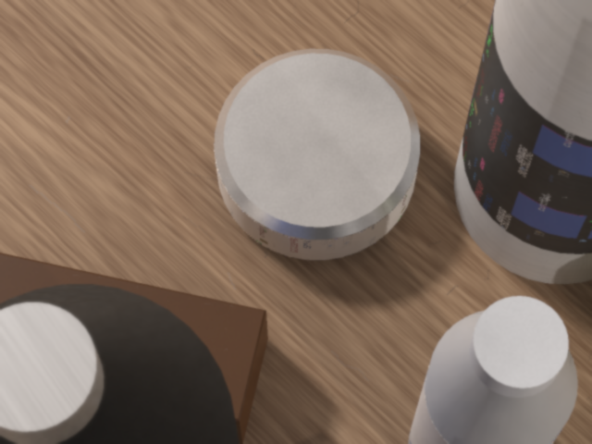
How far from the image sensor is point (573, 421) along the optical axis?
69.8 cm

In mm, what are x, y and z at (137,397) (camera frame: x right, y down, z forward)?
(-39, 43, 419)

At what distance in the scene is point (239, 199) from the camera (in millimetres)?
695

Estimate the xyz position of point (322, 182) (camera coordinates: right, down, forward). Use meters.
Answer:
(0.011, -0.016, 0.695)

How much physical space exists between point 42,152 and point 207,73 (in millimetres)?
80

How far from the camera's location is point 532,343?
0.539 meters

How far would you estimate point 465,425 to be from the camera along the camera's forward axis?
57.3 cm

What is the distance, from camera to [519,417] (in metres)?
0.561

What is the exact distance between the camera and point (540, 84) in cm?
55.7

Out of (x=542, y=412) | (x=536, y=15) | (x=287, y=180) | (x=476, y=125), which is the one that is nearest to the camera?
(x=536, y=15)

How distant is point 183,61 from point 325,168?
95 millimetres

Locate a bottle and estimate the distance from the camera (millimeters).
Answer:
(499, 378), 535 millimeters

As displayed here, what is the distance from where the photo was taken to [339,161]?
27.48 inches

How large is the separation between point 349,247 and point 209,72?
0.106 m

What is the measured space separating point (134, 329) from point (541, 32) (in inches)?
6.75

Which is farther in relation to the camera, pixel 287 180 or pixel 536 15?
pixel 287 180

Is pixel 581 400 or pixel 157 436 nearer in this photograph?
pixel 157 436

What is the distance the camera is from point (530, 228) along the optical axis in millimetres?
666
